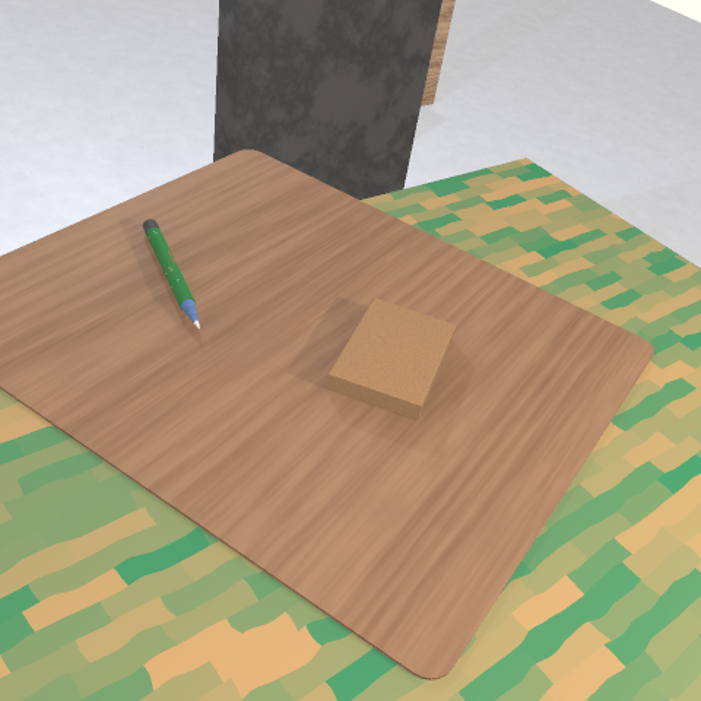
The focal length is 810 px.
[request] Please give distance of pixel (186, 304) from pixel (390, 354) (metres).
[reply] 0.137
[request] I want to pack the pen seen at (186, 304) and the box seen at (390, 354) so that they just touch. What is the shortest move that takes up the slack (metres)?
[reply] 0.090
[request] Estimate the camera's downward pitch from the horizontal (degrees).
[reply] 40
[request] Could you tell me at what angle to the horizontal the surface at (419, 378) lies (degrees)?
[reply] 0
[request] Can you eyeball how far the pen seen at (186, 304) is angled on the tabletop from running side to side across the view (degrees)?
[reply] 66
